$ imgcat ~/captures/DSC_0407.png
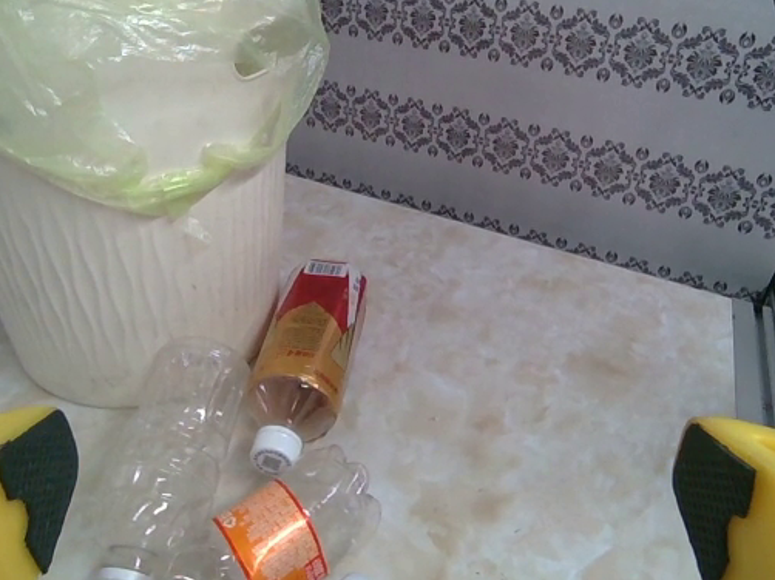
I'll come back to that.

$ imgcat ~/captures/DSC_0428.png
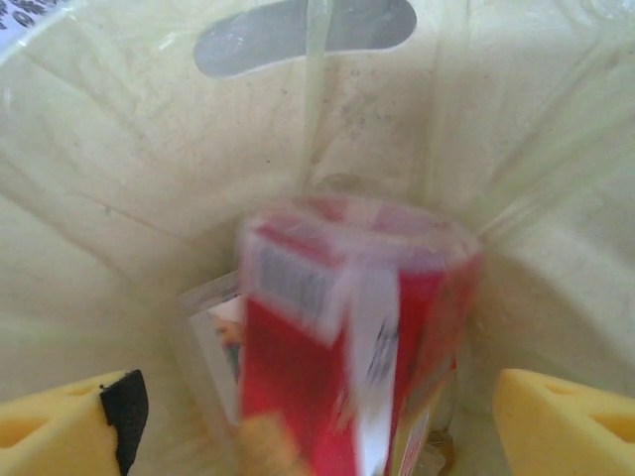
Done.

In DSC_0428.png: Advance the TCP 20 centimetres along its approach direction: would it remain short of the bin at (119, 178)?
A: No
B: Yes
A: No
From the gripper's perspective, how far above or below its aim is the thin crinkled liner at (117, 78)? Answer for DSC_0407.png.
up: 0.3 centimetres
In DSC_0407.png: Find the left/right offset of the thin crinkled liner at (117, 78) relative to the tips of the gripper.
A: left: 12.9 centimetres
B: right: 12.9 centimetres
A: left: 12.9 centimetres
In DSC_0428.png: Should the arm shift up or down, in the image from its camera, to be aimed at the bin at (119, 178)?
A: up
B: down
A: up
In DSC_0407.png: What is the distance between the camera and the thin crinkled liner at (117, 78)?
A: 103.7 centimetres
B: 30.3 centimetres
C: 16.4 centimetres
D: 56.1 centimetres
B: 30.3 centimetres
